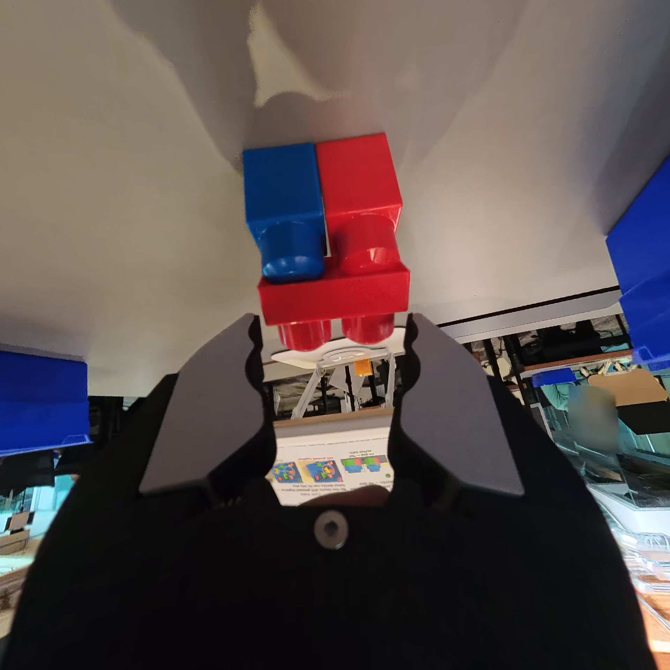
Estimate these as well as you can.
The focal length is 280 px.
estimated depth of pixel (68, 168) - 12.0cm.
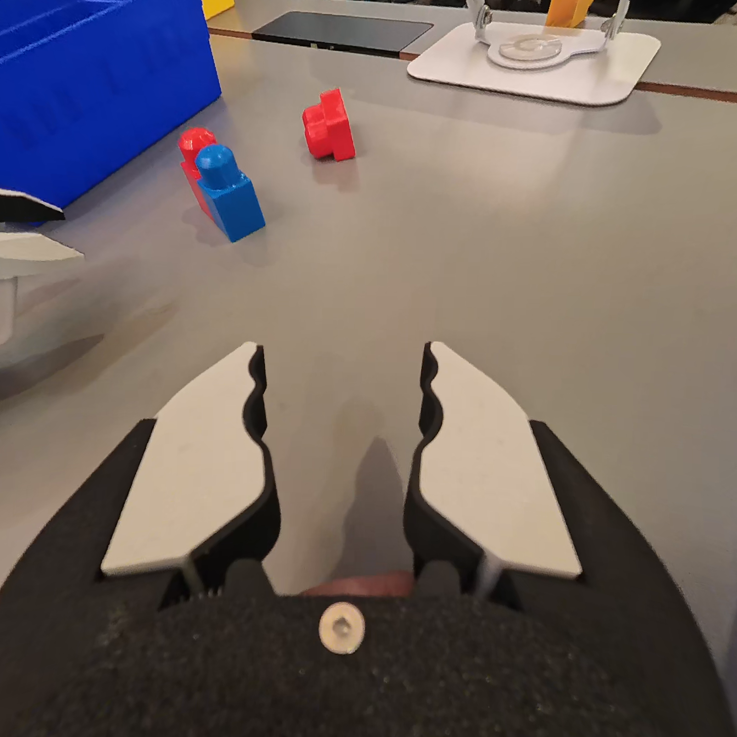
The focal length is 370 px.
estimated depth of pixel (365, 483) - 17.8cm.
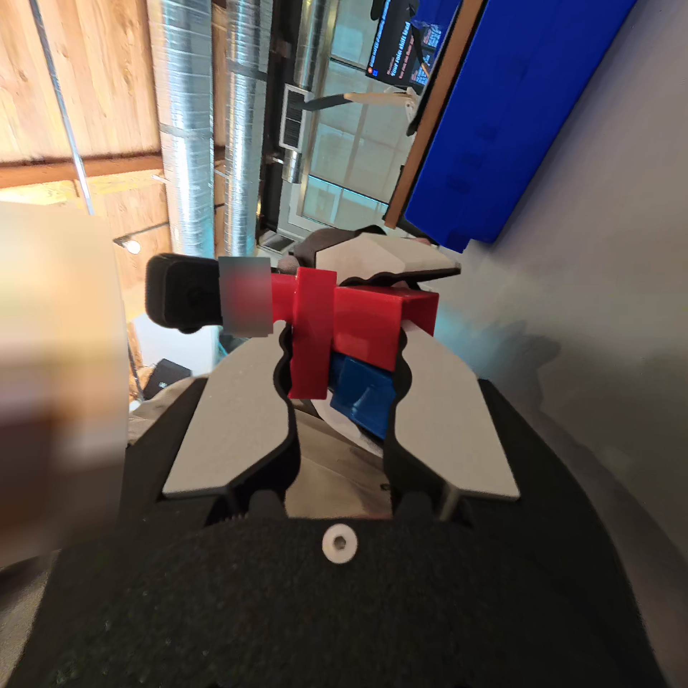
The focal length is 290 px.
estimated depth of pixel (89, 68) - 210.8cm.
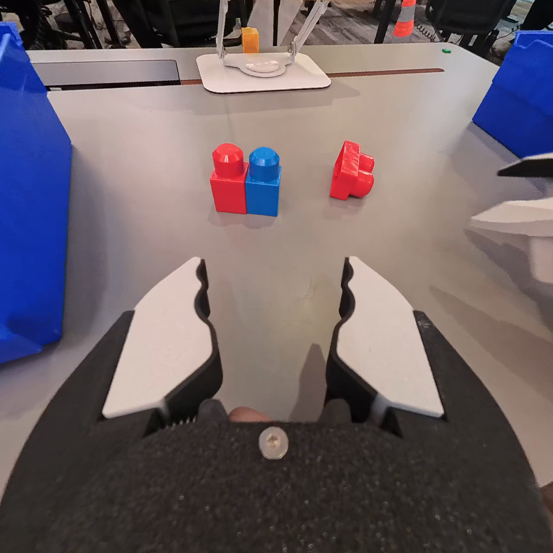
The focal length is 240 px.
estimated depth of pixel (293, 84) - 42.1cm.
